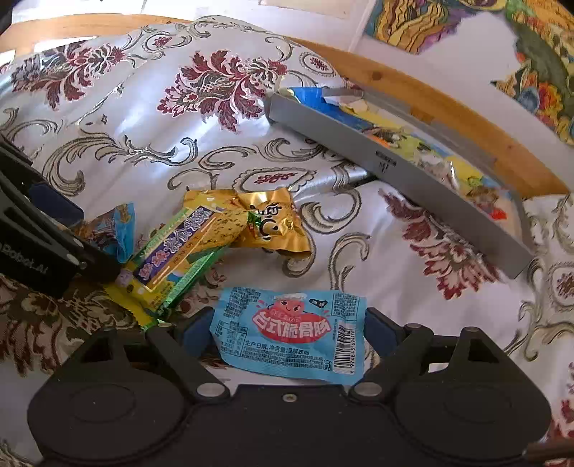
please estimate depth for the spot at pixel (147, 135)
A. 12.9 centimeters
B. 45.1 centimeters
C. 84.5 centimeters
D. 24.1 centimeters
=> D
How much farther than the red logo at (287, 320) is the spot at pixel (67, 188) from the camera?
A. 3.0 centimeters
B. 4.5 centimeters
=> A
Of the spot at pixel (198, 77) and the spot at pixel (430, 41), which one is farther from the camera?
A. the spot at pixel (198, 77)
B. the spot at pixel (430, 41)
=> B
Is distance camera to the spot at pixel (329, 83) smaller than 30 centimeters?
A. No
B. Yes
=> A
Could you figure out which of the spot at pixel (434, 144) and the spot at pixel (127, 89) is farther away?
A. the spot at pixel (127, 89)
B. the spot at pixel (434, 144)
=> B
